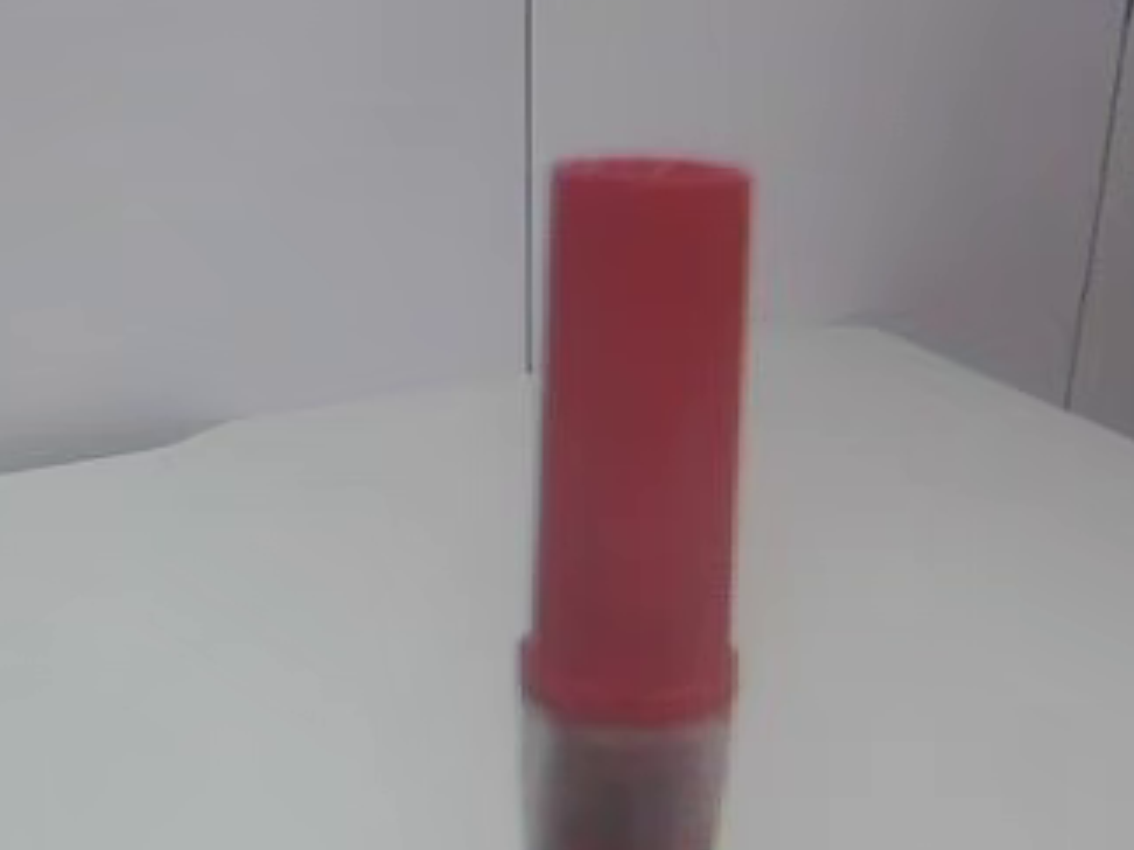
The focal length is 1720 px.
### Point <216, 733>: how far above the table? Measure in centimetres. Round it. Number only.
0

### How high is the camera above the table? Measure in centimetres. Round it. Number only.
30

